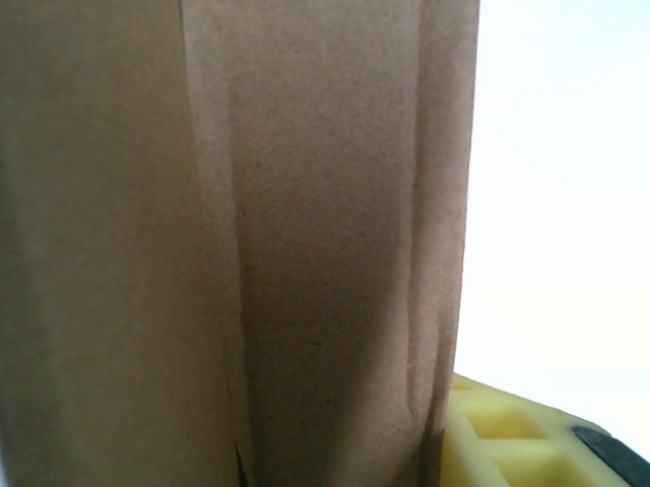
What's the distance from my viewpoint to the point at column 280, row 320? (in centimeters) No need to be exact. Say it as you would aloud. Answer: Seven centimetres
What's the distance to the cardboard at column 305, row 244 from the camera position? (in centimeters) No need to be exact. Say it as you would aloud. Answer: Six centimetres
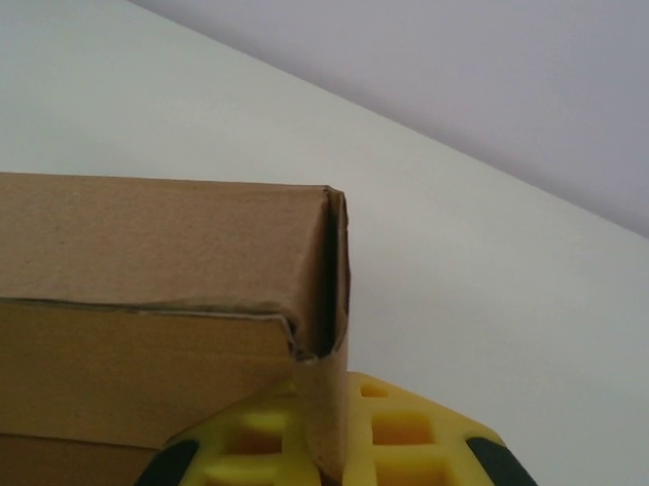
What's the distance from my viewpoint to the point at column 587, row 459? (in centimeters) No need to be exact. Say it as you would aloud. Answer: Twenty-seven centimetres
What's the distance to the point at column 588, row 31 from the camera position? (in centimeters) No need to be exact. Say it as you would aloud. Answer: Thirty-four centimetres
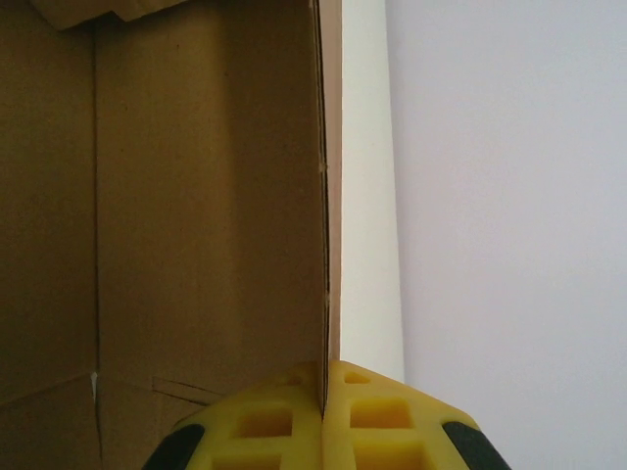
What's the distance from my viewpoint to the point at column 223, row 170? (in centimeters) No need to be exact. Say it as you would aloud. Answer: Twelve centimetres
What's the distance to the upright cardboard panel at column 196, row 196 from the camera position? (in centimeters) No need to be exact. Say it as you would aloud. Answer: Twelve centimetres
